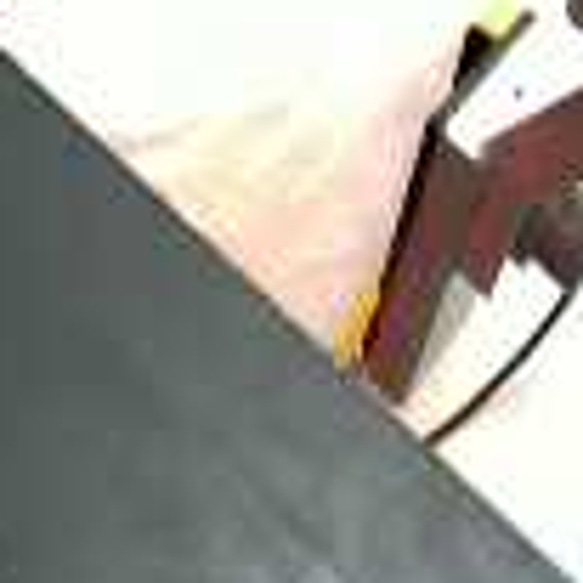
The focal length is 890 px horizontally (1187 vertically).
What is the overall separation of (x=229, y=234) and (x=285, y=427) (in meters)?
0.164

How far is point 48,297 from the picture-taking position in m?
0.492

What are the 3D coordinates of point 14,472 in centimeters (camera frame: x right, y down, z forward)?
(-13.9, 6.9, 43.2)

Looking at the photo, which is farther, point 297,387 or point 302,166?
point 302,166

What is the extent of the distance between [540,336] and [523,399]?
33 millimetres

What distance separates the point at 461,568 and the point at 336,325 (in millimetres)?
176

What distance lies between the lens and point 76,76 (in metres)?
0.656

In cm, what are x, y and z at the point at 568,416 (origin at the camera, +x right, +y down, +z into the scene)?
(15.9, 5.5, 55.2)

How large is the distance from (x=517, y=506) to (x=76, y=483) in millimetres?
270

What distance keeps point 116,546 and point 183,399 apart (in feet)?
0.250

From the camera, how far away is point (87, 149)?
1.837ft

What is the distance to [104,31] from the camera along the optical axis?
65.5 centimetres

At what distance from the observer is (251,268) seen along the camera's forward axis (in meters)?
0.607

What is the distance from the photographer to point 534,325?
1.872ft

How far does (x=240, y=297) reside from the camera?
514mm

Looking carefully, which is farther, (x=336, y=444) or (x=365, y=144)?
(x=365, y=144)

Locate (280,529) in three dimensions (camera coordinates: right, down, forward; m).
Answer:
(-0.006, 0.088, 0.440)

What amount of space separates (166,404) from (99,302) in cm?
6.6

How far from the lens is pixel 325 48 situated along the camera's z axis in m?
0.597

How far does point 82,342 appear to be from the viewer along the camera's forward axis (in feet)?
1.575
